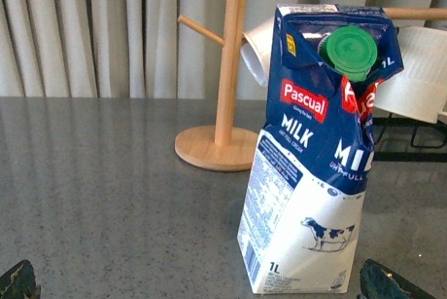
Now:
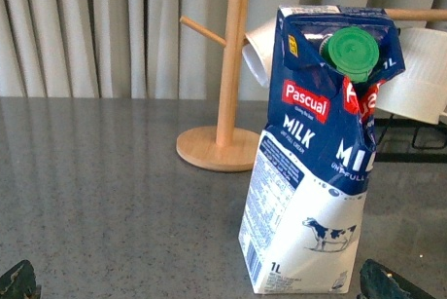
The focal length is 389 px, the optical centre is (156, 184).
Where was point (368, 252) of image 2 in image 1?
[367, 252]
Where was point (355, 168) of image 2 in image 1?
[353, 167]
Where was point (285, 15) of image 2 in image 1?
[283, 14]
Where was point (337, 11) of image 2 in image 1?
[335, 10]
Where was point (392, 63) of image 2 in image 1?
[390, 62]
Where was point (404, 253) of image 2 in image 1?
[403, 253]
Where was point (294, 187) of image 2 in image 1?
[293, 187]
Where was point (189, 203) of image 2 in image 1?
[188, 202]
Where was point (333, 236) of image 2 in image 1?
[332, 235]
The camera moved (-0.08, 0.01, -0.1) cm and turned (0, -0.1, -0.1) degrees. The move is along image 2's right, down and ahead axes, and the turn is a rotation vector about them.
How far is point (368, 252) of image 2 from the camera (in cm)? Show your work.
Same point in image 1: (367, 252)
Lens distortion: small
Corrected for the turn = (367, 252) rotated by (0, 0.1, 0.1) degrees = (368, 252)
Shift in x = 368 − 368 = 0 px, too small to triangulate
Estimated depth ≈ 34.8 cm
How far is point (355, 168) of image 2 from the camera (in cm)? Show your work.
Same point in image 1: (353, 167)
Lens distortion: small
Corrected for the turn = (353, 167) rotated by (0, 0.1, 0.1) degrees = (354, 167)
Shift in x = 354 − 355 = -1 px, too small to triangulate
Estimated depth ≈ 21.5 cm
